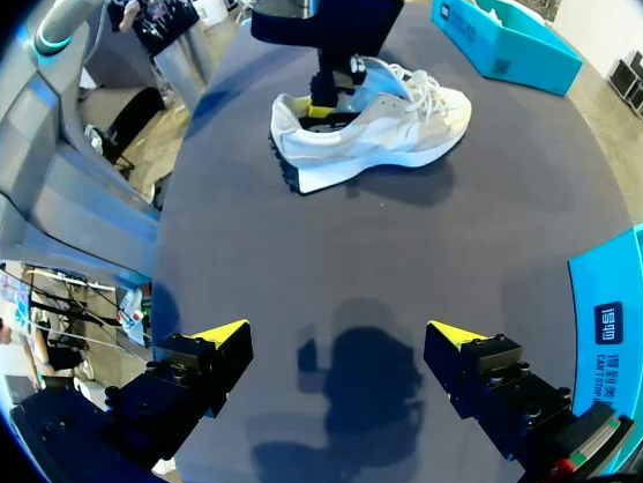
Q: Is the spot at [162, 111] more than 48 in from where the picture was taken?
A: Yes
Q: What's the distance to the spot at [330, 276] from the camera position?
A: ~28.0 cm
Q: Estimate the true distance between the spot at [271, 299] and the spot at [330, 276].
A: ~7.7 cm
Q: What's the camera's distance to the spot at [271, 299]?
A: ~28.4 cm
